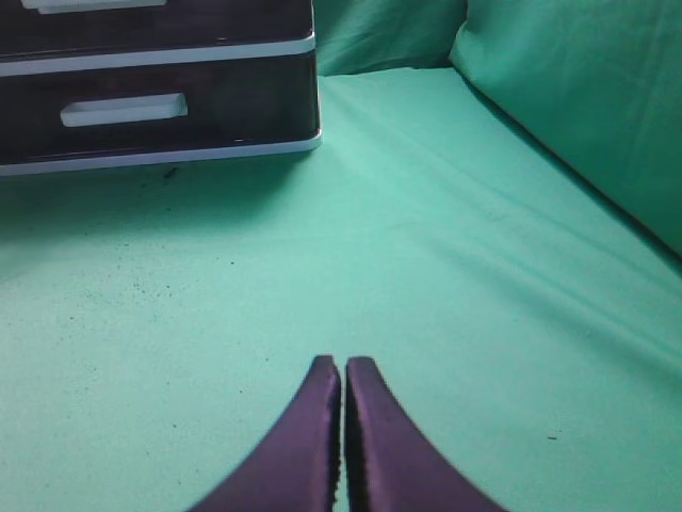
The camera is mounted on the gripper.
Input: Guess how far the spot at pixel <68, 406> is from the lens.
Output: Around 27 cm
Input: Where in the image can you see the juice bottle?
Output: I don't see any juice bottle in this image.
Input: need distance the cabinet near <310, 140> to the spot at pixel <9, 272>
Output: Around 26 cm
